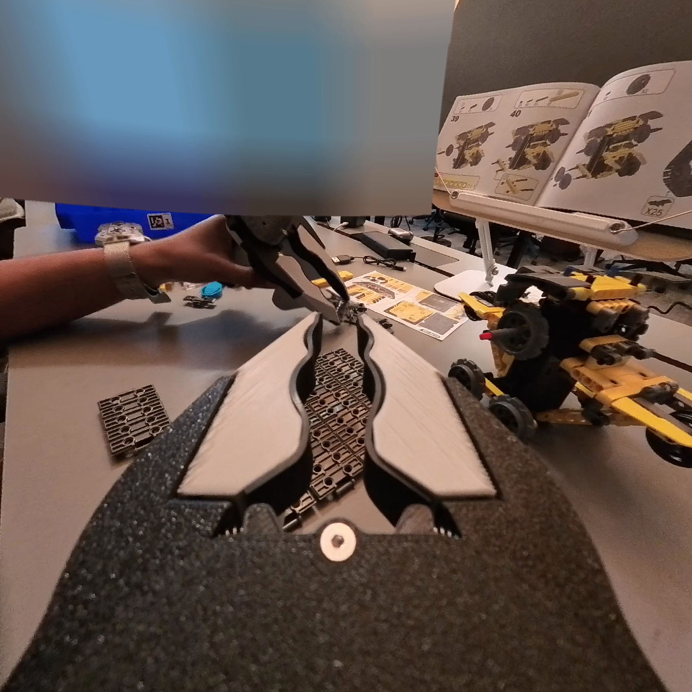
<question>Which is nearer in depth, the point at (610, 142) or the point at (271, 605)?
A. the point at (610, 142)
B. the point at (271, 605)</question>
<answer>B</answer>
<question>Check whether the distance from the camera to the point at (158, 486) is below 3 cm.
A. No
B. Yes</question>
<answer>A</answer>
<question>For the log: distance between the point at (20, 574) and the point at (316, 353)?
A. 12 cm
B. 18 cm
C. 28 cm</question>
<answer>B</answer>
